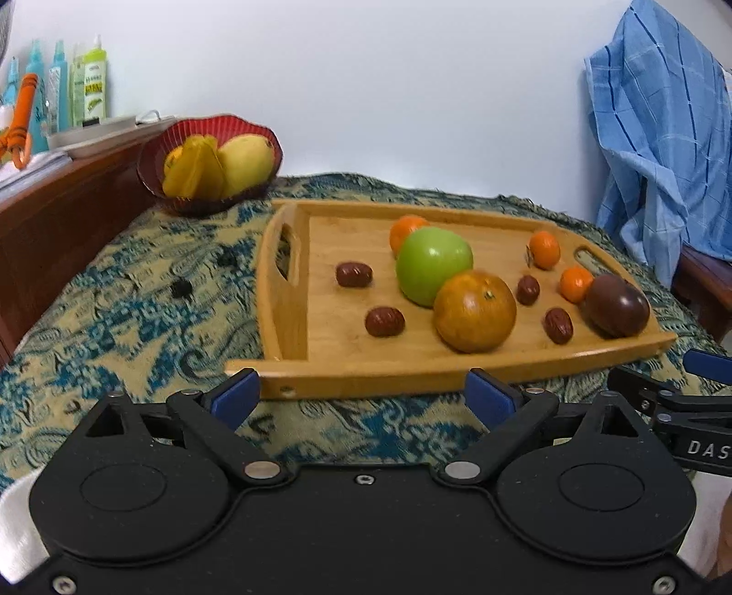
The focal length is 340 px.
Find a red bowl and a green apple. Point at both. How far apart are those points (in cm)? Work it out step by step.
Red bowl: pixel (224, 127), depth ≈ 49.9 cm
Green apple: pixel (433, 255), depth ≈ 23.7 cm
Gap across the image ≈ 37.9 cm
Depth gap = 49.9 − 23.7 = 26.2 cm
Straight-line distance = √(gap across the image² + depth gap²) = √(37.9² + 26.2²) = 46.1 cm
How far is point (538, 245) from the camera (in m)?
0.327
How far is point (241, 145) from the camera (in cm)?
40.1
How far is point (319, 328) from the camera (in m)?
0.229
